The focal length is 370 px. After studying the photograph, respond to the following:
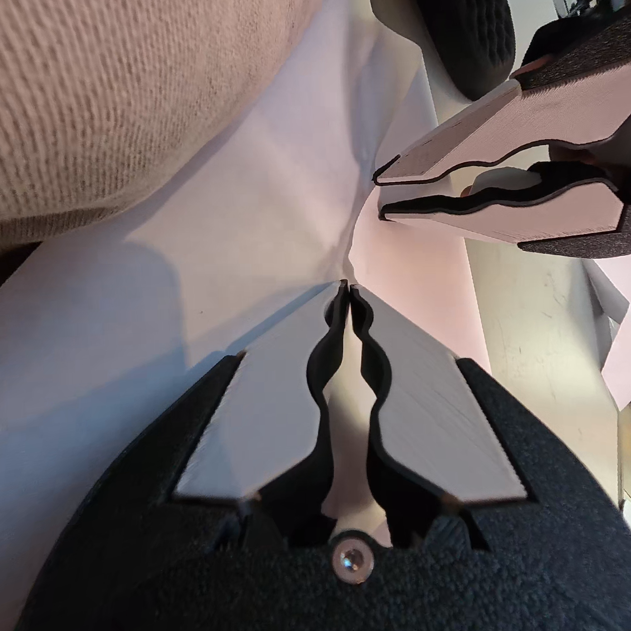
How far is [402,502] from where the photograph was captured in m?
0.068

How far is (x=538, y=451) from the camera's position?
0.219ft

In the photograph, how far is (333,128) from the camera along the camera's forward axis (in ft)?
0.547

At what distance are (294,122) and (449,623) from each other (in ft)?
0.529

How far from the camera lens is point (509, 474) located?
0.207ft

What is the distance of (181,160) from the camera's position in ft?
0.316

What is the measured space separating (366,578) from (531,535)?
1.11 inches

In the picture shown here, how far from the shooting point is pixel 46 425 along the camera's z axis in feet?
0.298

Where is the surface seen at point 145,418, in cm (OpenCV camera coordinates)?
(-4.5, 2.8, 10.3)

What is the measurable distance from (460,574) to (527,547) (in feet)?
0.046

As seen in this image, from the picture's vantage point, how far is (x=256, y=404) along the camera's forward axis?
8.4 cm

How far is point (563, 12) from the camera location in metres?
3.524

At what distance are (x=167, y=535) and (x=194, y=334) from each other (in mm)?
63

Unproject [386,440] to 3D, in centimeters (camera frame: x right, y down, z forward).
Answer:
(1.5, 2.6, 7.2)

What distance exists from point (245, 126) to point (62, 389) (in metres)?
0.102

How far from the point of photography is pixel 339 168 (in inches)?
6.50

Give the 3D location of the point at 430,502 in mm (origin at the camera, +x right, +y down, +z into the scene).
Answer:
(21, 34, 63)
